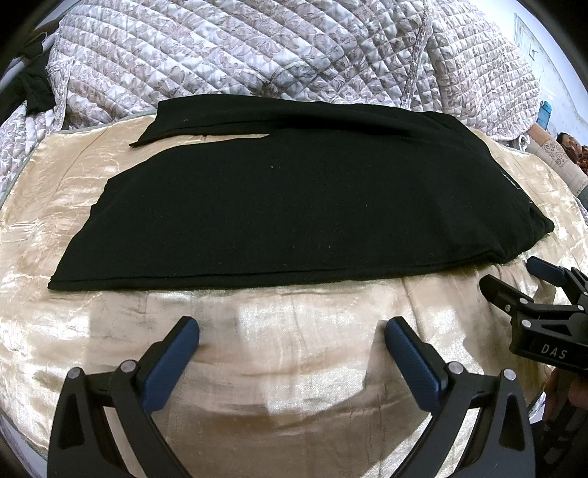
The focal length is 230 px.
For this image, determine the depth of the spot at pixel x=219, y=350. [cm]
Depth: 9.9 cm.

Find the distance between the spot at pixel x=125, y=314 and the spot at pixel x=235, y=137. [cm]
Roughly 21.7 cm.

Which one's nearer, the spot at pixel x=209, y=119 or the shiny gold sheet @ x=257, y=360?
The shiny gold sheet @ x=257, y=360 is closer.

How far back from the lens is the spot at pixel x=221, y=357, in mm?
About 97 mm from the camera.

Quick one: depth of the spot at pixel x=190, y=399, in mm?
Roughly 82 mm.

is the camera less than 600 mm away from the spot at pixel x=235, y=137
Yes

